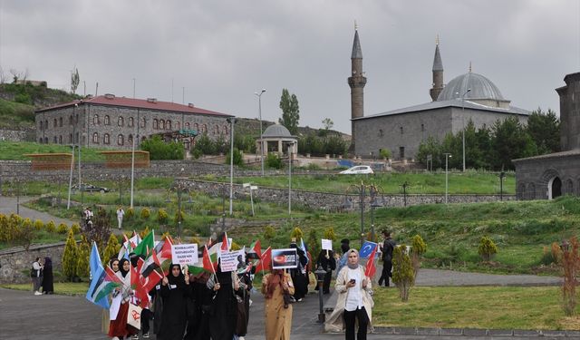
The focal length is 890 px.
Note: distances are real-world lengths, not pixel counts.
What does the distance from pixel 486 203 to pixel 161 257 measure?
82.2 feet

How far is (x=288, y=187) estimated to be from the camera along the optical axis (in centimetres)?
5441

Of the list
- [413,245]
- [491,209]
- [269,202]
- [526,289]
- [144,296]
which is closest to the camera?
[144,296]

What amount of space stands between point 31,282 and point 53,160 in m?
34.3

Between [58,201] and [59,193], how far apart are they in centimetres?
190

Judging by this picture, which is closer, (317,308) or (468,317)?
(468,317)

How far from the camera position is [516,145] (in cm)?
6831

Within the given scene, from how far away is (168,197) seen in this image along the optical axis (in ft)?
149

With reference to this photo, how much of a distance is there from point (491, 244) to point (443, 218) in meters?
11.0

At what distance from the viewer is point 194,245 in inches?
500

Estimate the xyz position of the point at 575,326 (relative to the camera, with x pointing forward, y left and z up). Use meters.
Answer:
(12.75, -4.09, -2.24)

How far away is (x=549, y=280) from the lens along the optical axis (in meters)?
20.4

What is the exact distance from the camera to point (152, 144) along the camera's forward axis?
7419cm

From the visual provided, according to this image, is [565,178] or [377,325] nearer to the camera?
[377,325]

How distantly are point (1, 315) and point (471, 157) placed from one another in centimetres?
5549

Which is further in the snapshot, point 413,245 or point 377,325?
point 413,245

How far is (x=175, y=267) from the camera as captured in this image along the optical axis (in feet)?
41.7

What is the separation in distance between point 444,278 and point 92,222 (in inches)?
644

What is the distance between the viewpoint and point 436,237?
31.4 m

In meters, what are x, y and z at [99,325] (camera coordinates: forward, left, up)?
(16.25, 3.48, -2.83)

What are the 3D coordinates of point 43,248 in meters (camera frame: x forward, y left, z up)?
(32.19, 8.93, -2.85)

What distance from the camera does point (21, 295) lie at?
2484cm

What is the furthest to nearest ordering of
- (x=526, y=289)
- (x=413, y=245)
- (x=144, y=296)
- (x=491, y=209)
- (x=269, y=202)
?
(x=269, y=202) → (x=491, y=209) → (x=413, y=245) → (x=526, y=289) → (x=144, y=296)
